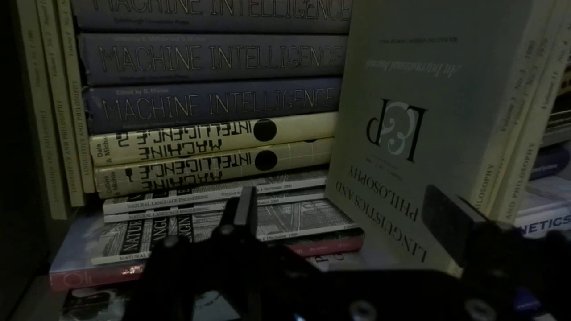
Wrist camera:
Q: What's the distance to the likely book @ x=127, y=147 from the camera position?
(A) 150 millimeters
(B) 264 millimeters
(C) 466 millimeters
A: B
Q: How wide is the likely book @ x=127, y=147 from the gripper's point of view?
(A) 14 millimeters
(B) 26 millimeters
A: B
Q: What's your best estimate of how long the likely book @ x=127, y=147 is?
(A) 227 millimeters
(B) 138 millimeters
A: A
